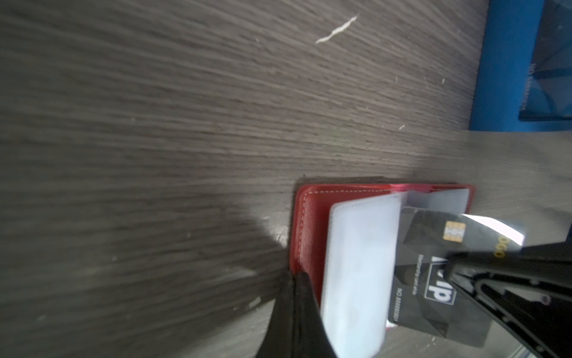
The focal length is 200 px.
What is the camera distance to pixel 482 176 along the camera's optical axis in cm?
17.3

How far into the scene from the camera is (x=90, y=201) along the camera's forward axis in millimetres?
55

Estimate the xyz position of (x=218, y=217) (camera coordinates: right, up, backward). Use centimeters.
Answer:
(-2.6, -1.5, -7.3)

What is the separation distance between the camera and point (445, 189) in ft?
0.456

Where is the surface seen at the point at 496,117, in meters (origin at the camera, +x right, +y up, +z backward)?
(0.137, 0.034, -0.132)

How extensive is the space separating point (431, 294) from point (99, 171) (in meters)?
0.158

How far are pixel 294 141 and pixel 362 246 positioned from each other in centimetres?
6.4

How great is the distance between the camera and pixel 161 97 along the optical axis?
0.190 feet

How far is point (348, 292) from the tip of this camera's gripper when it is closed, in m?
0.035

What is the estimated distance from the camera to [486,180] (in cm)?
17.9

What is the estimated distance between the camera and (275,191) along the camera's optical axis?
8.2 centimetres

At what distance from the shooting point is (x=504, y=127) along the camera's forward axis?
131mm

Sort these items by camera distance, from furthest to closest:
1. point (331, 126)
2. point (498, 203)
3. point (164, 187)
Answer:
point (498, 203) > point (331, 126) > point (164, 187)

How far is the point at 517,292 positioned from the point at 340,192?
9.6 centimetres

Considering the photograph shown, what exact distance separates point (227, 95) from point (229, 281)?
67 millimetres

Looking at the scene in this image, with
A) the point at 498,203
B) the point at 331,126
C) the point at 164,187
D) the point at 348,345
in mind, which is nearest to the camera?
the point at 164,187

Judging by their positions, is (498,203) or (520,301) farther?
(498,203)

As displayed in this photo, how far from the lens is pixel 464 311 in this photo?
10.7 cm

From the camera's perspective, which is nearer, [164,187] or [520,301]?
[164,187]

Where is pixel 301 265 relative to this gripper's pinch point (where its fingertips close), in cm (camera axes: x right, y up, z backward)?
(0.6, 1.0, 0.0)

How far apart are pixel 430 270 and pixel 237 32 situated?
0.141m

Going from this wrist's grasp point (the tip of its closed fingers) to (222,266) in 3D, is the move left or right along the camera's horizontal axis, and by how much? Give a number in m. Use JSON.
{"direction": "left", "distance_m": 0.026}

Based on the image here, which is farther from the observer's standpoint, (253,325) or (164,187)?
(253,325)

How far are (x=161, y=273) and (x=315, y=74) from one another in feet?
0.288

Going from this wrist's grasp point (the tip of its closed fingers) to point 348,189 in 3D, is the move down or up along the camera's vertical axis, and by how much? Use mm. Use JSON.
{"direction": "up", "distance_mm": 43}

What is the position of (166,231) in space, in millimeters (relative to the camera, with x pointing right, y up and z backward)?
(-41, -18, -66)

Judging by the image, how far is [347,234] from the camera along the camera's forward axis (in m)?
0.099
